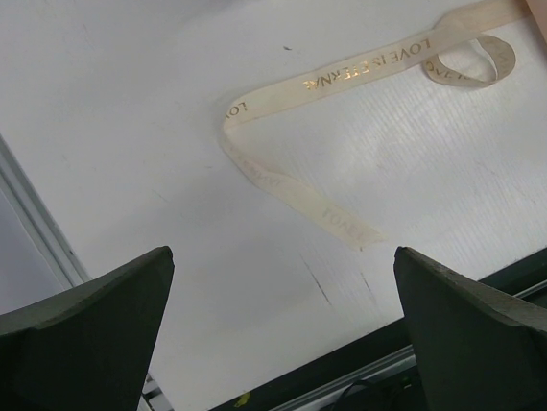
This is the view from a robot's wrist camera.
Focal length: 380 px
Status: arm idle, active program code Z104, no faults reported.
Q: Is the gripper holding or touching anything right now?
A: No, nothing
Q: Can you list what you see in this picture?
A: A cream ribbon with gold lettering on a white tabletop, metal rails along the table's edges, and two dark gripper fingers.
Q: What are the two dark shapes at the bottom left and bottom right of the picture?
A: The gripper's fingers
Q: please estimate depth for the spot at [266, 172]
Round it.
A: 14 inches
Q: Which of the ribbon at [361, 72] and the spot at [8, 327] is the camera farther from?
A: the ribbon at [361, 72]
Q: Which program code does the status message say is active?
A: The active program code is Z104.
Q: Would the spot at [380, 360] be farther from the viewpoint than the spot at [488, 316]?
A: yes
